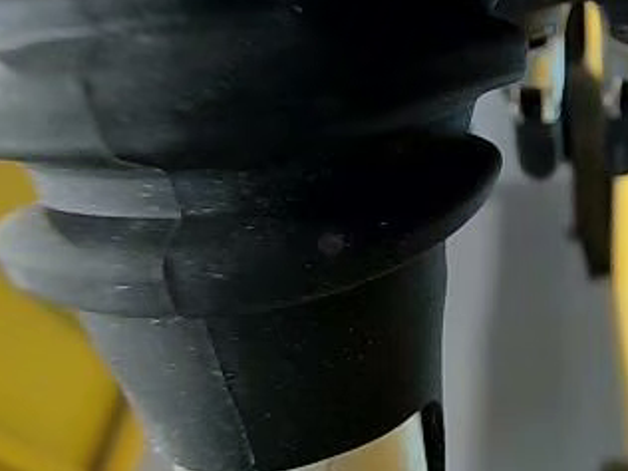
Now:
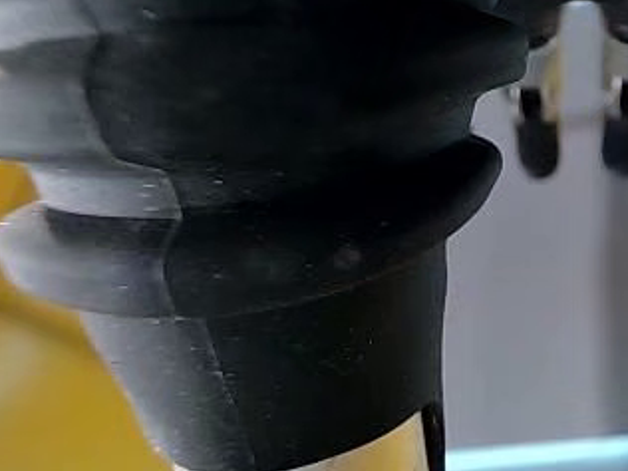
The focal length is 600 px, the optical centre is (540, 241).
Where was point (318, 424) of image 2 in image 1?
on the gripper
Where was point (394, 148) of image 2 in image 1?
on the gripper
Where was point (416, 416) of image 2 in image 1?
on the gripper
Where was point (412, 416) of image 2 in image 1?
on the gripper
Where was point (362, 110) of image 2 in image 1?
on the gripper
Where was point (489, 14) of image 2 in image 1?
on the gripper
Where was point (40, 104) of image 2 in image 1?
on the gripper
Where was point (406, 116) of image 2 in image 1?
on the gripper
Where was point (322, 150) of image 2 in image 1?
on the gripper
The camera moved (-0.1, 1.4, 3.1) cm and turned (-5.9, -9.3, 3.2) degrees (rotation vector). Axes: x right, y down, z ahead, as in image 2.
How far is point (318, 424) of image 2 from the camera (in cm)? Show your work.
Same point in image 1: it moves with the camera, so can't triangulate
Depth ≈ 7.7 cm
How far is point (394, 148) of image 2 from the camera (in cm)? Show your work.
Same point in image 1: it moves with the camera, so can't triangulate
Depth ≈ 6.3 cm
